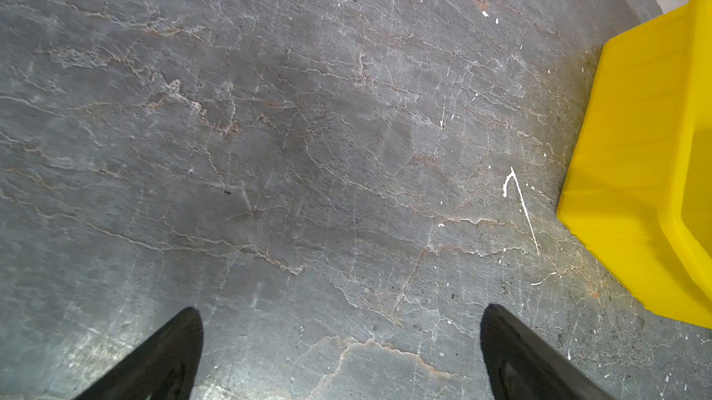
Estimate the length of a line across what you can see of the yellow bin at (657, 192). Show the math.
Actual size ≈ 25.4 cm
Edges: (654, 19), (654, 312)
Apparent size = 312 - 19 = 293 px
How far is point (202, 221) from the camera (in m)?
0.145
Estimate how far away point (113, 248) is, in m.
0.130
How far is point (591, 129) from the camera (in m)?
0.261
